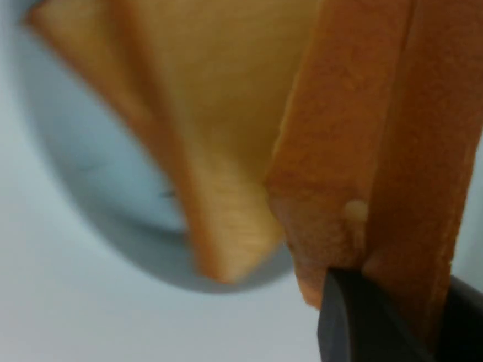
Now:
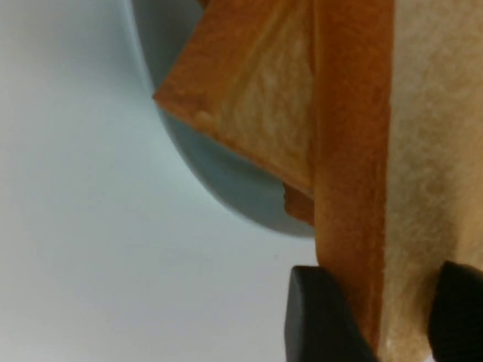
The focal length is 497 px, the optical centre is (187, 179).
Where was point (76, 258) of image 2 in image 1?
[4, 318]
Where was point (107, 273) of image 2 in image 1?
[34, 330]
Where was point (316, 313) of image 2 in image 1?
on the gripper
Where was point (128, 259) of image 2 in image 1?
[54, 317]
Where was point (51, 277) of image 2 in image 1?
out of view
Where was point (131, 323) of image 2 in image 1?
out of view
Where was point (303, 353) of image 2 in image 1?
on the gripper
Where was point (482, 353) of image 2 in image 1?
on the gripper
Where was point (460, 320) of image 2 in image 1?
on the gripper
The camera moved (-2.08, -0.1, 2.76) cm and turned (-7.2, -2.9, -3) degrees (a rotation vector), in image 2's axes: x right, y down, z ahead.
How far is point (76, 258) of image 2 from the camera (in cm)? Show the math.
In image 1: (4, 318)
Lens distortion: small
Corrected for the turn = (4, 318) rotated by (7.2, 2.9, 3) degrees = (31, 242)
Shift in x = 31 - 76 = -45 px
Pixels from centre = 31 - 187 = -156 px
Depth = (focal length × move right - pixels from centre × move ahead) / shift = (497 × (-2.08) - (-156) × 2.76) / (-45) = (-1033.76 - (-430.56)) / (-45) = -603.2 / (-45) = 13.4 cm
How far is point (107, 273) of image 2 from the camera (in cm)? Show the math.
In image 1: (34, 330)
Lens distortion: small
Corrected for the turn = (34, 330) rotated by (7.2, 2.9, 3) degrees = (59, 255)
Shift in x = 59 - 107 = -48 px
Pixels from centre = 59 - 187 = -128 px
Depth = (focal length × move right - pixels from centre × move ahead) / shift = (497 × (-2.08) - (-128) × 2.76) / (-48) = (-1033.76 - (-353.28)) / (-48) = -680.48 / (-48) = 14.2 cm
